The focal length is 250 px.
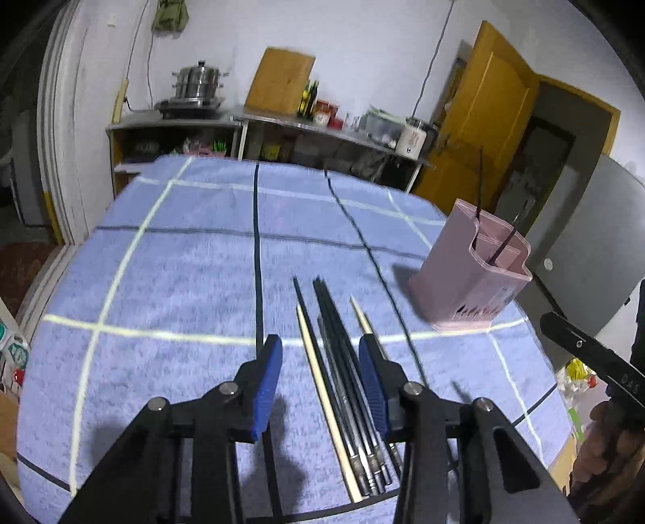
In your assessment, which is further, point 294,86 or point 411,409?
point 294,86

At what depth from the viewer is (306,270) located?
0.301 metres

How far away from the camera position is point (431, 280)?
30.4cm

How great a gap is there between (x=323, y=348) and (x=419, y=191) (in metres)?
1.586

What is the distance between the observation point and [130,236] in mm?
249

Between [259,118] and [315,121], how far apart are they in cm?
43.4

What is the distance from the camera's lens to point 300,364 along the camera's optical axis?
0.210 m

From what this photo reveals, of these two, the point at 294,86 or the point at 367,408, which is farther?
the point at 294,86

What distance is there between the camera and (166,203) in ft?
1.050

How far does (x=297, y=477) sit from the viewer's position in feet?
0.450

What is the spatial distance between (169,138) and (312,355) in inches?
53.01

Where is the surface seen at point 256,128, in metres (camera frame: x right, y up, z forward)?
(-0.365, 0.862, 1.227)

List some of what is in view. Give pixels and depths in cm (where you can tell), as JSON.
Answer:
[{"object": "pink utensil holder", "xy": [472, 274], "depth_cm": 23.8}, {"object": "steel shelf", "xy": [323, 125]}, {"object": "table", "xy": [169, 258], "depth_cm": 24.8}]

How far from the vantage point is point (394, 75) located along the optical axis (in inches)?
47.72

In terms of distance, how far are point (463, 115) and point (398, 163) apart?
615 mm

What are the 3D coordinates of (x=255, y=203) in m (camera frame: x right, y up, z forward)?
(-0.104, 0.121, 0.386)

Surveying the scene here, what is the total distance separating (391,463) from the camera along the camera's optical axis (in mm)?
158

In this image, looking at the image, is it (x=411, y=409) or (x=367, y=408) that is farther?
(x=367, y=408)
